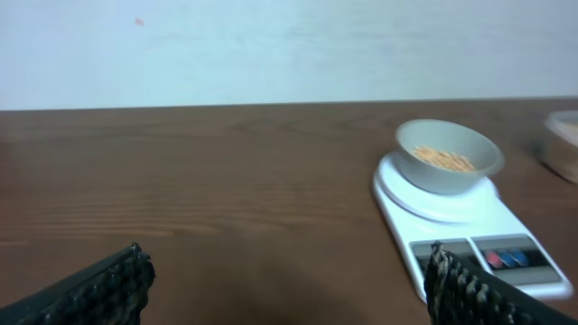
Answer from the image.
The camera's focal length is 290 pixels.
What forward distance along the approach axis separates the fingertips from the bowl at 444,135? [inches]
12.3 inches in the pointing direction.
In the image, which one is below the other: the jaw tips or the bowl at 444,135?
In the image, the jaw tips are below the bowl at 444,135.
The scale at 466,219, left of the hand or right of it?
Going by the photo, right.
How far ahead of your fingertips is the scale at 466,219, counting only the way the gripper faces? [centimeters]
Roughly 20.4 centimeters.
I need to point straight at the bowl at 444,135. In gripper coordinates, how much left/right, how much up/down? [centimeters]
It's 21.4 centimeters right and 7.3 centimeters down.
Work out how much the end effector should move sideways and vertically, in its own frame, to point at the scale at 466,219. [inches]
It's 8.0 inches right and 5.3 inches down.
